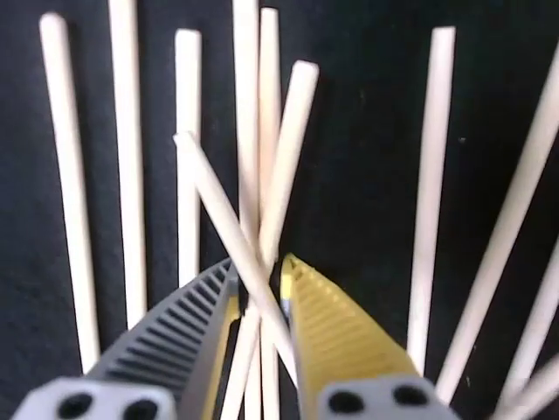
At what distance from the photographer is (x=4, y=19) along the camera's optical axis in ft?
0.373

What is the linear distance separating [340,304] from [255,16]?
82mm

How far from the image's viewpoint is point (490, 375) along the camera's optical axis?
5.77 inches

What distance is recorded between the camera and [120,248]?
14.0cm

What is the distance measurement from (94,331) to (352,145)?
0.120 meters

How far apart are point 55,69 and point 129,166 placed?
0.113 ft

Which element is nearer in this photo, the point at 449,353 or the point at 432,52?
the point at 432,52

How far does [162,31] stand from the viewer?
0.112m

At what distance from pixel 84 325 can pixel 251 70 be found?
0.375ft

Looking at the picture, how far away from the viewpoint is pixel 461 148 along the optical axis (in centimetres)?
11.8

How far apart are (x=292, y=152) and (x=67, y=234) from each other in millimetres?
84

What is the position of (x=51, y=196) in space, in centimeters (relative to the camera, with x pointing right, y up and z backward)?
(-7.7, 0.5, -13.3)

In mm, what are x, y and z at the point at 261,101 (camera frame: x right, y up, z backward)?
(-5, 33, -119)

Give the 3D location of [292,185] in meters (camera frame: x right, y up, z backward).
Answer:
(0.004, 0.008, -0.128)

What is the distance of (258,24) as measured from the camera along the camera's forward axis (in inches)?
4.38

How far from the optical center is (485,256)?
0.131m

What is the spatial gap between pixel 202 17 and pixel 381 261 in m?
0.094

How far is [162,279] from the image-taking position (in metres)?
0.145

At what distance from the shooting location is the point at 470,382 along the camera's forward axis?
148mm
